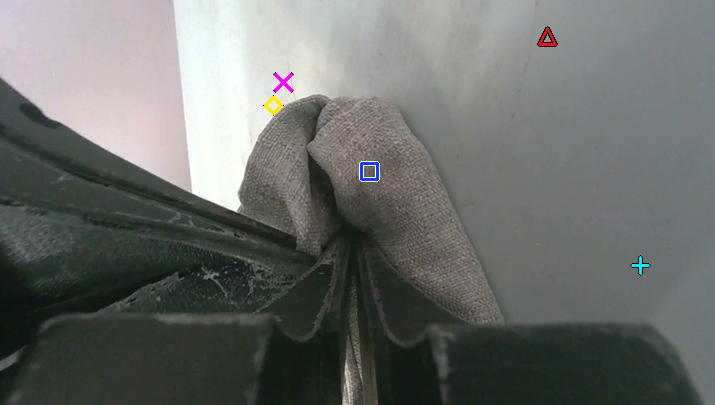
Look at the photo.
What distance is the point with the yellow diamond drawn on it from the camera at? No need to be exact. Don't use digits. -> Twenty centimetres.
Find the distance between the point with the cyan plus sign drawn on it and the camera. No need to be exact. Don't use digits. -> Eight centimetres.
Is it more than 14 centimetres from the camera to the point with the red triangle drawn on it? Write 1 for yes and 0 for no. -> 0
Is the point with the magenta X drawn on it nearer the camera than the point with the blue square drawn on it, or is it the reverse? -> The point with the blue square drawn on it.
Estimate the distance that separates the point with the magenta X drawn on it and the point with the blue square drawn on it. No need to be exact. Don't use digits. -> Nine centimetres.
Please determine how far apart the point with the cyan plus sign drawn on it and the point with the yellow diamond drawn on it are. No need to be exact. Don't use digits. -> Seventeen centimetres.
